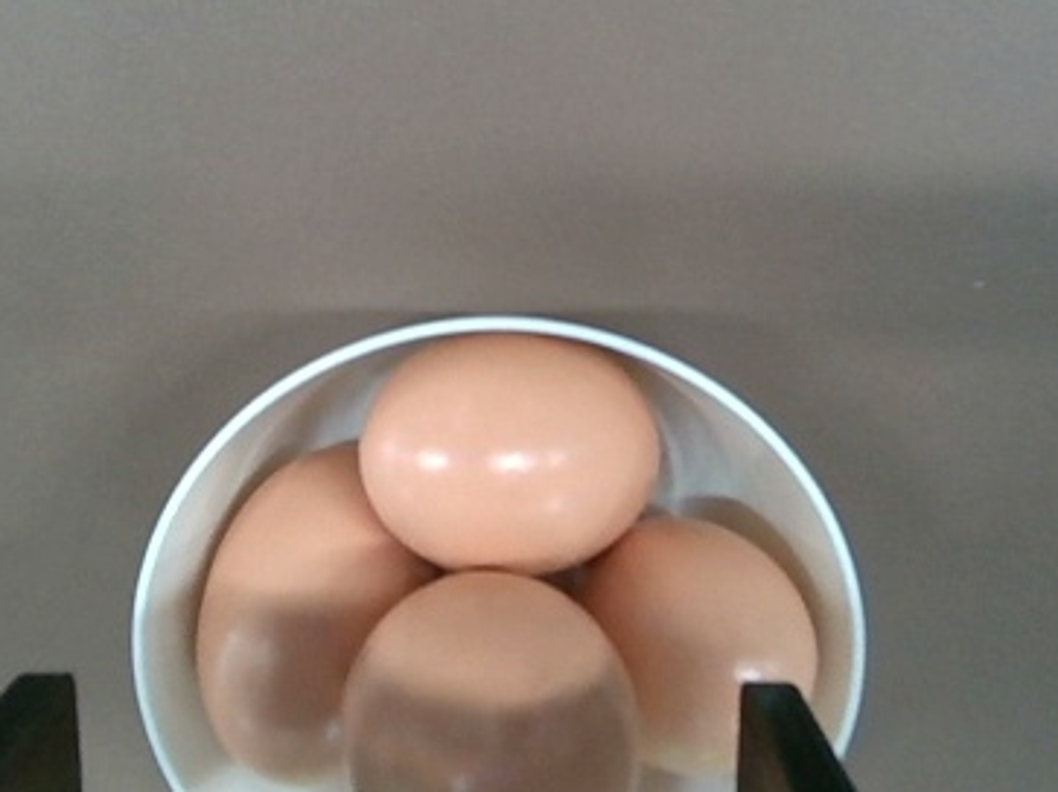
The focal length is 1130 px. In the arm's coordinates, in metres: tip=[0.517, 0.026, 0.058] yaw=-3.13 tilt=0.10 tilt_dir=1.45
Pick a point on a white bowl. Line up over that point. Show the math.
White bowl: pixel (182, 569)
Going straight down, the gripper lands at: (417, 703)
Gap right in the image ~ -0.042 m
Gap up in the image ~ 0.006 m
Image right, in the arm's axes = (cos(yaw), sin(yaw)) = (cos(-3.13), sin(-3.13)) = (-1.000, -0.012)
Image up, in the arm's axes = (-sin(yaw), cos(yaw)) = (0.012, -1.000)
Move = gap right * image right + gap up * image up = -0.042 * (-1.000, -0.012) + 0.006 * (0.012, -1.000) = (0.042, -0.005) m
New position = tip + move = (0.517, 0.026) + (0.042, -0.005) = (0.559, 0.021) m
Distance to move = sqrt(0.042**2 + (-0.005)**2) = 0.042 m
Lined up to begin with (within 0.02 m)? 0.042 >= 0.02, so no
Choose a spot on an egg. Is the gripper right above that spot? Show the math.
Egg: pixel (491, 735)
Going straight down, the gripper lands at: (417, 703)
Gap right in the image ~ 0.011 m
Gap up in the image ~ -0.003 m
Image right, in the arm's axes = (cos(yaw), sin(yaw)) = (cos(-3.13), sin(-3.13)) = (-1.000, -0.012)
Image up, in the arm's axes = (-sin(yaw), cos(yaw)) = (0.012, -1.000)
Move = gap right * image right + gap up * image up = 0.011 * (-1.000, -0.012) + (-0.003) * (0.012, -1.000) = (-0.011, 0.003) m
New position = tip + move = (0.517, 0.026) + (-0.011, 0.003) = (0.506, 0.029) m
Distance to move = sqrt((-0.011)**2 + 0.003**2) = 0.011 m
Lined up (within 0.02 m)? 0.011 < 0.02, so yes
